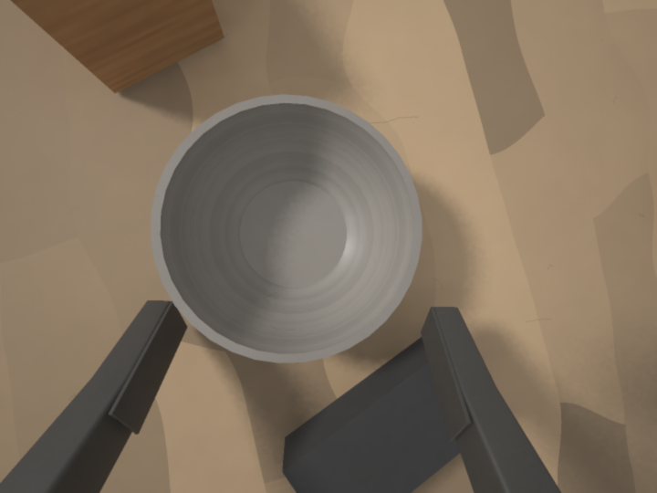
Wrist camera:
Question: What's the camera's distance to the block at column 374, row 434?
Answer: approximately 109 mm

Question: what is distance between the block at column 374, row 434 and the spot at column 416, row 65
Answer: approximately 167 mm

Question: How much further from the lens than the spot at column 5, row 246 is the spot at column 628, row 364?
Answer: approximately 28 mm

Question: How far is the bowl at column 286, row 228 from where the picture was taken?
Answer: approximately 125 mm

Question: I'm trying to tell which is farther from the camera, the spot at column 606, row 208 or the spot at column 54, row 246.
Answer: the spot at column 606, row 208

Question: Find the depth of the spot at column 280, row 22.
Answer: approximately 132 mm

